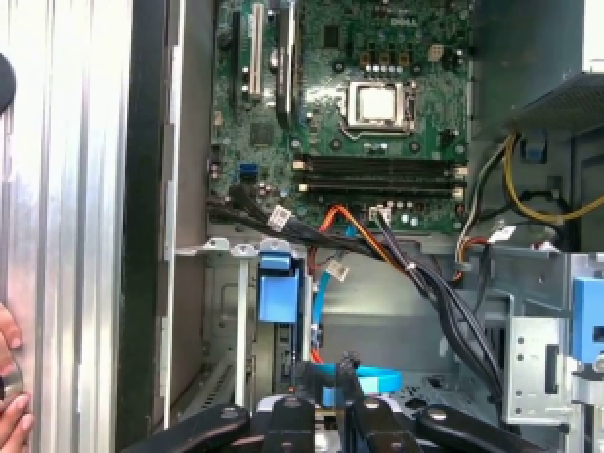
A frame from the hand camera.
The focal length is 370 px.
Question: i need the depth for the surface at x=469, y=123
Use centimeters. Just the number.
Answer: 36.5

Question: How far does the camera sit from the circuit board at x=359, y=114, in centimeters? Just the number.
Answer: 35.3

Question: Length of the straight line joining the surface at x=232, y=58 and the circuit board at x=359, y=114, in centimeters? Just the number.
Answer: 13.2

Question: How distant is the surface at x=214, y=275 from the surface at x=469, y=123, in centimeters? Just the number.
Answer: 29.3

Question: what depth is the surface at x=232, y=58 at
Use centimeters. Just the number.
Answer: 35.5

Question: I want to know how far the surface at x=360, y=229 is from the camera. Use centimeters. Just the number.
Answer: 30.9

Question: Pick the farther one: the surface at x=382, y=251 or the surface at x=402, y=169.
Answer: surface at x=402, y=169

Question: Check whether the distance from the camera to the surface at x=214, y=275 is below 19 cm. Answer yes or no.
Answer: No

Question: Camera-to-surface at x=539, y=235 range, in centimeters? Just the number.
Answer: 35.5

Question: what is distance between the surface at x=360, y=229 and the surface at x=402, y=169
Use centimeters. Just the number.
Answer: 8.4

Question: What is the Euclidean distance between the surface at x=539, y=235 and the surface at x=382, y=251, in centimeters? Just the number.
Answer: 17.2

